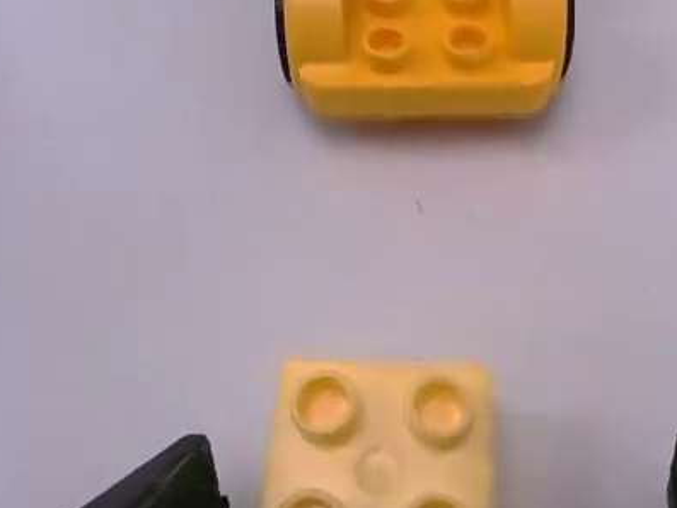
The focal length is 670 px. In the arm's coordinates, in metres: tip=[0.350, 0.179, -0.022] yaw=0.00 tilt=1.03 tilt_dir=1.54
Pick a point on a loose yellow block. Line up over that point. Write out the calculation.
Loose yellow block: at (379, 471)
Where the gripper would land: (445, 471)
Offset right in the picture ≈ -0.009 m
Offset up in the picture ≈ -0.001 m
Picture right, in the arm's axes = (cos(yaw), sin(yaw)) = (cos(0.00), sin(0.00)) = (1.000, 0.000)
Picture up, in the arm's axes = (-sin(yaw), cos(yaw)) = (0.000, 1.000)
Move = offset right * picture right + offset up * picture up = -0.009 * (1.000, 0.000) + (-0.001) * (0.000, 1.000) = (-0.009, -0.001) m
Goal = tip + move = (0.350, 0.179) + (-0.009, -0.001) = (0.341, 0.178) m
Distance to move = sqrt((-0.009)^2 + (-0.001)^2) = 0.009 m
Lined up already (within 0.02 m)? 0.009 < 0.02, so yes
